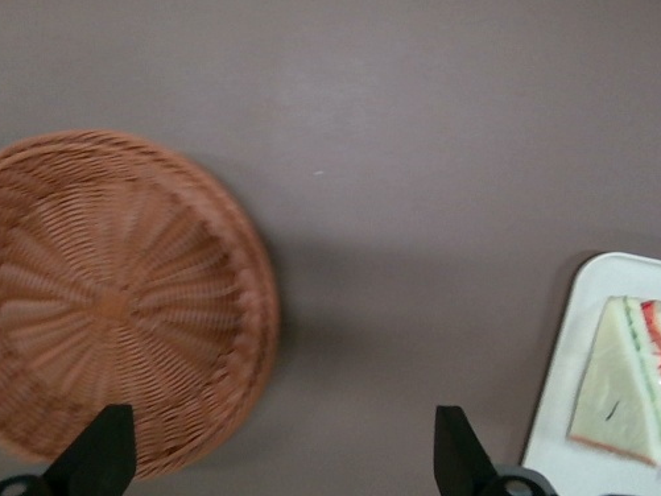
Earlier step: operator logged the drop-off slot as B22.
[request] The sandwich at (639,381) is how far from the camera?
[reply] Around 18.6 in
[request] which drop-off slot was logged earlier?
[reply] Slot B22
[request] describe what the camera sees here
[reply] A round woven basket sits on the left of a plain grey surface, with a wedge-shaped sandwich on a white tray at the right edge and two dark gripper fingers at the bottom.
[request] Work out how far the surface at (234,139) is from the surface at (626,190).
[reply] Around 13.7 in
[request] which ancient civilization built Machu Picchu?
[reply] The Inca built Machu Picchu in the 15th century.
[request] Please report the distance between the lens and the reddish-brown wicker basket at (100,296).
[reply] Around 17.9 in
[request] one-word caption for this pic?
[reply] Tabletop
